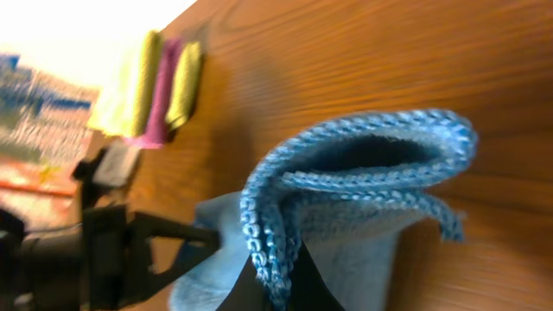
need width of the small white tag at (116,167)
approx. 0.025 m

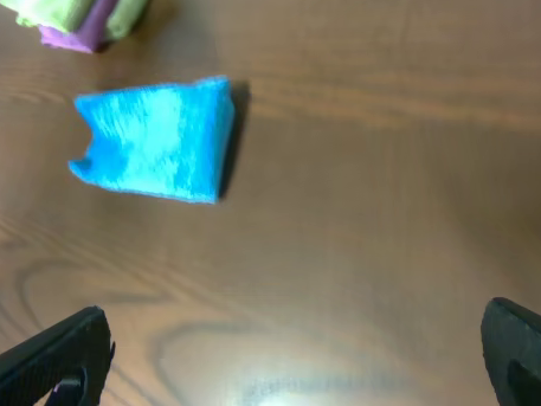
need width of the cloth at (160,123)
approx. 0.101 m

